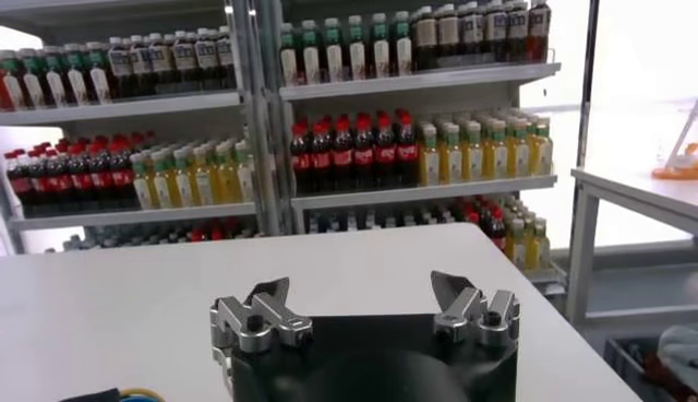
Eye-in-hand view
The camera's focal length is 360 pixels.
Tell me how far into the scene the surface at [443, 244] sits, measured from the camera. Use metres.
around 0.611 metres
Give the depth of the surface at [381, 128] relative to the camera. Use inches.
around 46.2 inches
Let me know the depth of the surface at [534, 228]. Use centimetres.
around 122.7 centimetres
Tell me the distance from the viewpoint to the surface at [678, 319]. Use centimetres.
around 112.5 centimetres
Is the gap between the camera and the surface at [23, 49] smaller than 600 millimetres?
no
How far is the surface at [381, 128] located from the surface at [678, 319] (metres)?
around 1.110 metres
